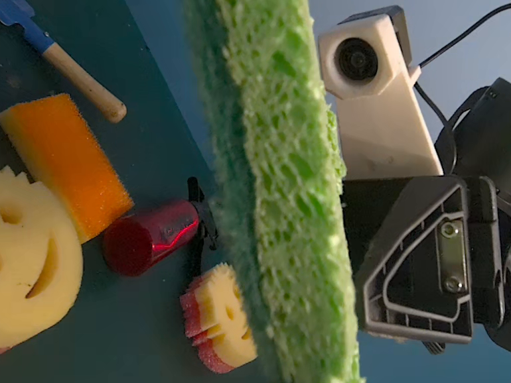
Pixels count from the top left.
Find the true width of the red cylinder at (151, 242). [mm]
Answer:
Roughly 47 mm.
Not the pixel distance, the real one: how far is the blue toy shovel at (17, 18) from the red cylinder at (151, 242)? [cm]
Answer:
About 22.3 cm.
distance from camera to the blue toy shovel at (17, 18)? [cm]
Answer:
39.8 cm.
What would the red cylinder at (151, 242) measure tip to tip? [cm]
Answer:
It's 10.2 cm long.
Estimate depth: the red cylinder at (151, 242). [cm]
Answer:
About 37.7 cm.
